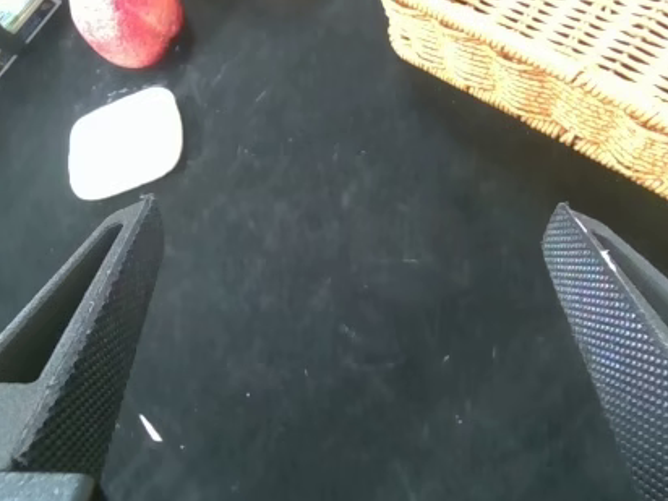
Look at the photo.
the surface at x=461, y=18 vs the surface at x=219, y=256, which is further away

The surface at x=219, y=256 is more distant.

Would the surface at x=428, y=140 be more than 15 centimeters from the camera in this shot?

Yes.

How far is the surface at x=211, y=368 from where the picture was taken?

The depth is 30.4 centimeters.

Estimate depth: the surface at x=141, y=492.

Around 29.7 centimeters.

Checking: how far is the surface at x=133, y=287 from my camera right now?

Close to 10.7 centimeters.

